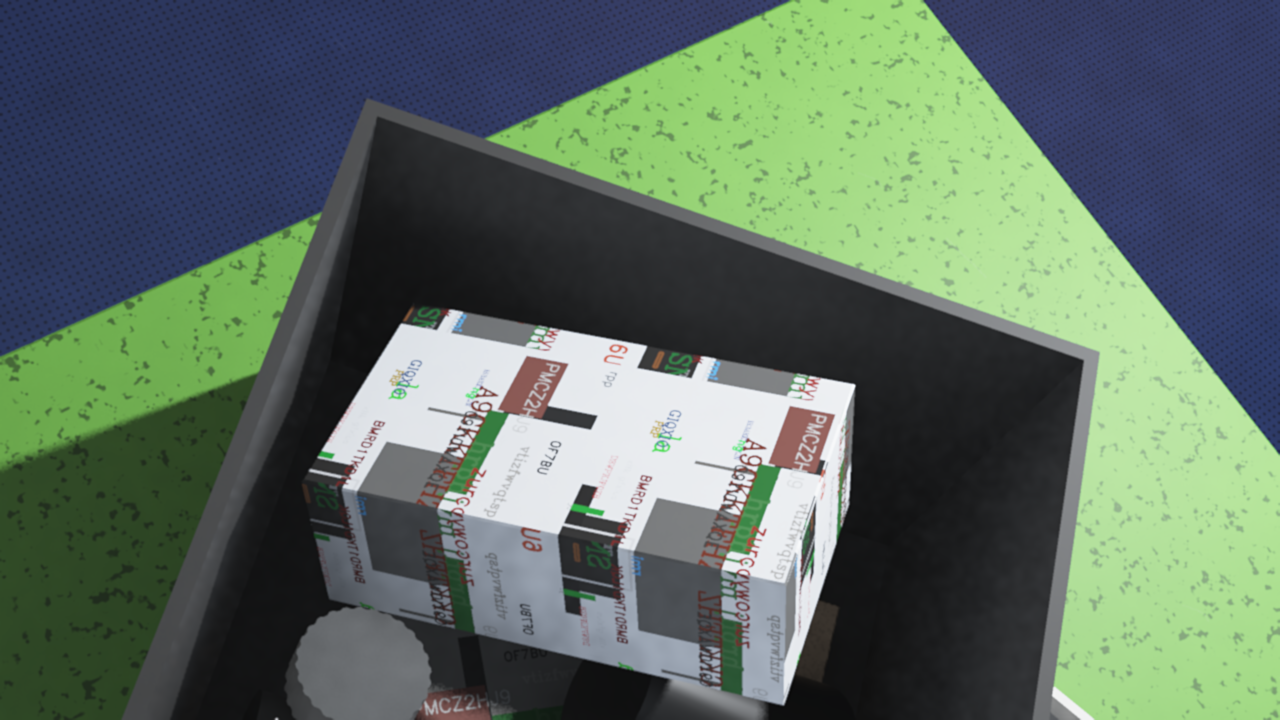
Guess how far the cap located at (357, 669) is from the lens. (Unit: millimeters) 668mm
dist the box located at (587, 498) to the point at (677, 699) in millimeters? 134mm
Estimate depth: the box located at (587, 498). (Unit: millimeters) 633mm
The point at (1153, 190) and the point at (396, 317): which one is nearer to the camera? The point at (396, 317)
